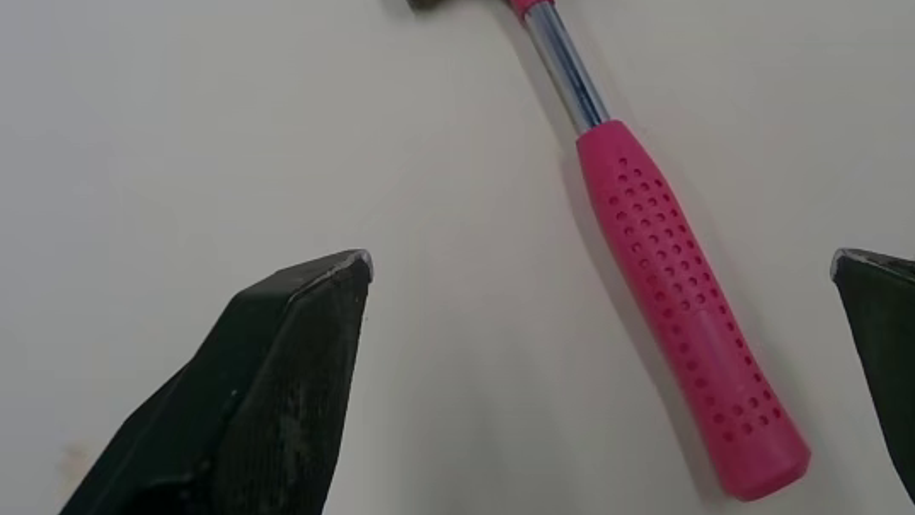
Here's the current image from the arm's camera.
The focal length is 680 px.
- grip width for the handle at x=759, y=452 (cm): 2.0
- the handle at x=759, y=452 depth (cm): 16.0
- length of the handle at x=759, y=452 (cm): 10.1
